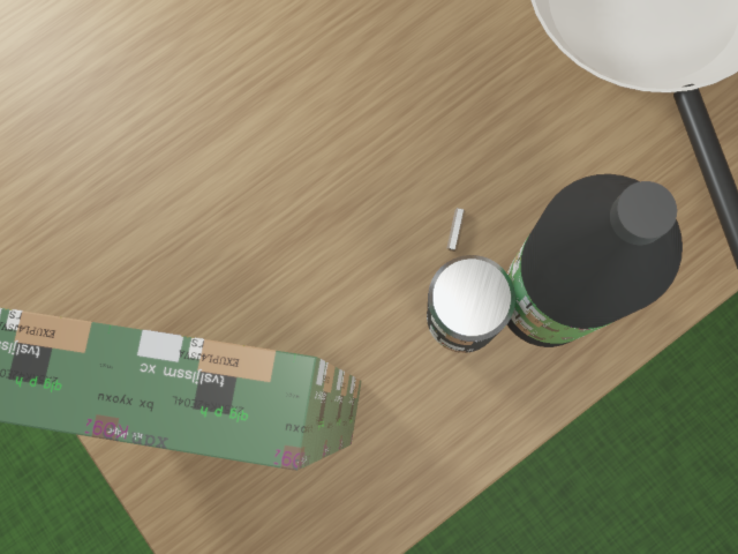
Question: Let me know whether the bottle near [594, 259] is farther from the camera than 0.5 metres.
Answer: no

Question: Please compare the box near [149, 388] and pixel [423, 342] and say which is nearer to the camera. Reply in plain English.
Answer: The box near [149, 388] is closer to the camera.

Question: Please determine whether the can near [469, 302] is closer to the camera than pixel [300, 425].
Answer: no

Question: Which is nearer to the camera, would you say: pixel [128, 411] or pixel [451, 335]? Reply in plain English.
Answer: Pixel [128, 411] is the nearer one.

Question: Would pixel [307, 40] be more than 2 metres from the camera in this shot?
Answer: no

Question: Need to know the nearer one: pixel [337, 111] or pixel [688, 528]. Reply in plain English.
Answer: Closer: pixel [337, 111]

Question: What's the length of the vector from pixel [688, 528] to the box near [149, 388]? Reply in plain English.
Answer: Roughly 1.095 metres in a straight line.

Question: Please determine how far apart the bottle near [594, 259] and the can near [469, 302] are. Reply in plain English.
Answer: My estimate is 0.158 metres.

